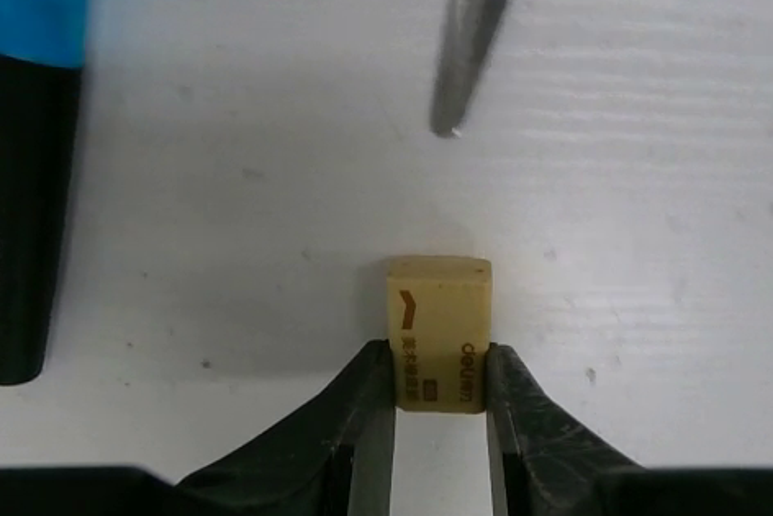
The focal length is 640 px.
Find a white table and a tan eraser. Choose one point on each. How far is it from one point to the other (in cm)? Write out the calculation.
White table: pixel (760, 212), depth ≈ 14.7 cm
Tan eraser: pixel (438, 294), depth ≈ 13.1 cm
Gap in the image plane ≈ 7.6 cm
Depth gap = 14.7 - 13.1 = 1.6 cm
Distance = sqrt(gap in the image plane^2 + depth gap^2) = sqrt(7.6^2 + 1.6^2) = 7.8 cm
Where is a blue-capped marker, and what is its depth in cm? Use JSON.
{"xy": [7, 130], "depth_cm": 11.6}
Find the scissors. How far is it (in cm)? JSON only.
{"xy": [483, 0], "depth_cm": 12.5}
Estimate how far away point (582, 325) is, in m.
0.156
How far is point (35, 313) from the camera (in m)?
0.136
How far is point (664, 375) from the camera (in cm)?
16.3
